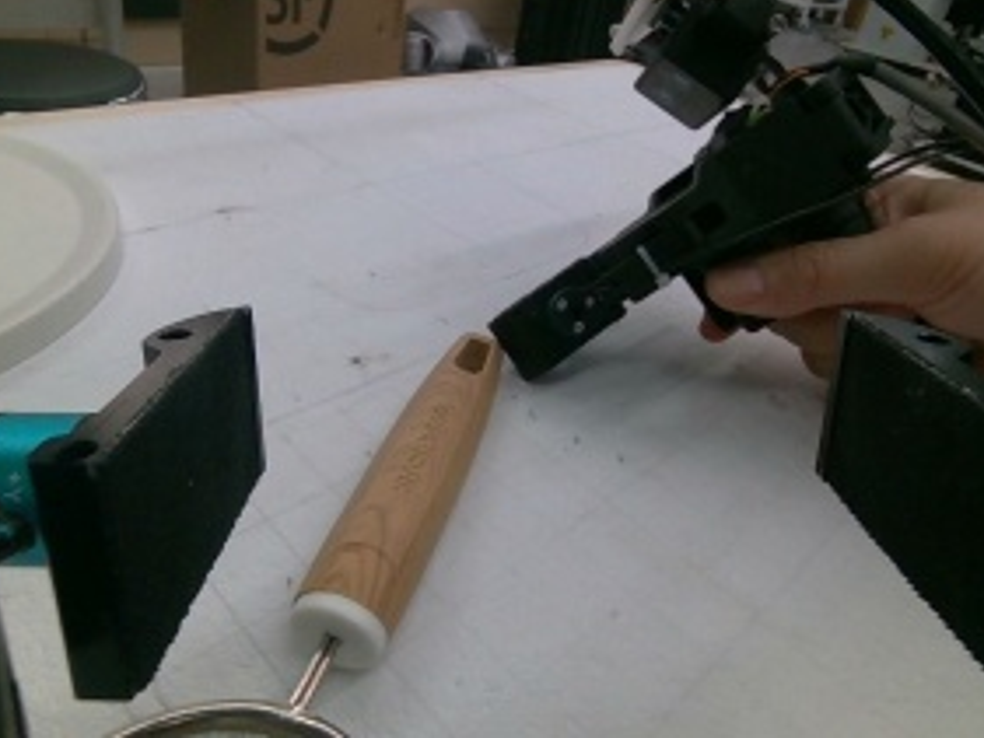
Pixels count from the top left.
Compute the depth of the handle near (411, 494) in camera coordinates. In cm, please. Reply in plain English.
18.0 cm from the camera.

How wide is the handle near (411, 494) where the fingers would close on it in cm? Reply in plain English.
About 2.2 cm, judging by the image.

